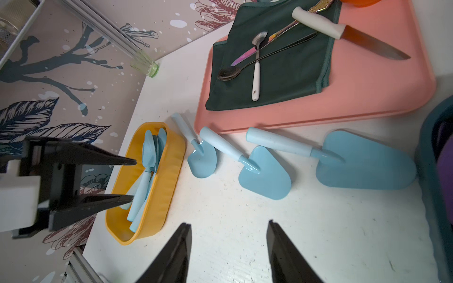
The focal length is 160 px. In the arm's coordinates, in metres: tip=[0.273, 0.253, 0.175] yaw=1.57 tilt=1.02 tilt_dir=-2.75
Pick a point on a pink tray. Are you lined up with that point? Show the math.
Pink tray: at (367, 98)
Going straight down, the gripper lands at: (290, 225)
Error right in the picture ≈ 0.128 m
Error up in the picture ≈ 0.149 m
Picture right, in the arm's axes = (cos(yaw), sin(yaw)) = (cos(1.57), sin(1.57)) = (0.001, 1.000)
Picture up, in the arm's axes = (-sin(yaw), cos(yaw)) = (-1.000, 0.001)
Move = error right × picture right + error up × picture up = 0.128 × (0.001, 1.000) + 0.149 × (-1.000, 0.001) = (-0.149, 0.128) m
Target = tip + move = (0.273, 0.253) + (-0.149, 0.128) = (0.124, 0.381) m
Distance to move = √((-0.149)² + 0.128²) = 0.196 m
Lined up (within 0.02 m)? 0.196 ≥ 0.02, so no
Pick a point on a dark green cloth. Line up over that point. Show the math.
Dark green cloth: at (282, 73)
Going straight down, the gripper lands at: (290, 225)
Error right in the picture ≈ 0.026 m (measured parallel to the ground, though from here the point appears left of the landing spot)
Error up in the picture ≈ 0.241 m
Picture right, in the arm's axes = (cos(yaw), sin(yaw)) = (cos(1.57), sin(1.57)) = (0.001, 1.000)
Picture up, in the arm's axes = (-sin(yaw), cos(yaw)) = (-1.000, 0.001)
Move = error right × picture right + error up × picture up = 0.026 × (0.001, 1.000) + 0.241 × (-1.000, 0.001) = (-0.241, 0.026) m
Target = tip + move = (0.273, 0.253) + (-0.241, 0.026) = (0.032, 0.279) m
Distance to move = √((-0.241)² + 0.026²) = 0.242 m
Lined up to begin with (within 0.02 m)? 0.242 ≥ 0.02, so no
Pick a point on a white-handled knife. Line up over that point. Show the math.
White-handled knife: at (318, 23)
Going straight down, the gripper lands at: (290, 225)
Error right in the picture ≈ 0.101 m
Error up in the picture ≈ 0.295 m
Picture right, in the arm's axes = (cos(yaw), sin(yaw)) = (cos(1.57), sin(1.57)) = (0.001, 1.000)
Picture up, in the arm's axes = (-sin(yaw), cos(yaw)) = (-1.000, 0.001)
Move = error right × picture right + error up × picture up = 0.101 × (0.001, 1.000) + 0.295 × (-1.000, 0.001) = (-0.295, 0.101) m
Target = tip + move = (0.273, 0.253) + (-0.295, 0.101) = (-0.022, 0.354) m
Distance to move = √((-0.295)² + 0.101²) = 0.312 m
Lined up to begin with (within 0.02 m)? 0.312 ≥ 0.02, so no
